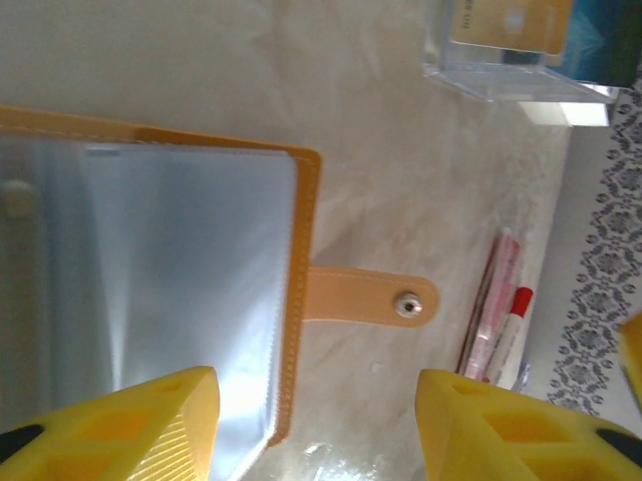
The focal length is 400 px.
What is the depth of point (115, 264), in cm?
8.1
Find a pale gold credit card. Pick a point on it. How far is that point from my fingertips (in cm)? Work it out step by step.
Where the fingertips would meet: pixel (317, 387), depth ≈ 9.4 cm
Pale gold credit card: pixel (527, 25), depth ≈ 17.3 cm
Forward = object depth - fingertip depth = 17.3 - 9.4 = 7.9 cm
Right of the fingertips ≈ 9.3 cm
Down from the fingertips ≈ -13.1 cm
Distance = sqrt(forward^2 + right^2 + down^2) = sqrt(7.9^2 + 9.3^2 + (-13.1)^2) = 17.9 cm
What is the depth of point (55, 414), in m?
0.067
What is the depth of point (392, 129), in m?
0.169
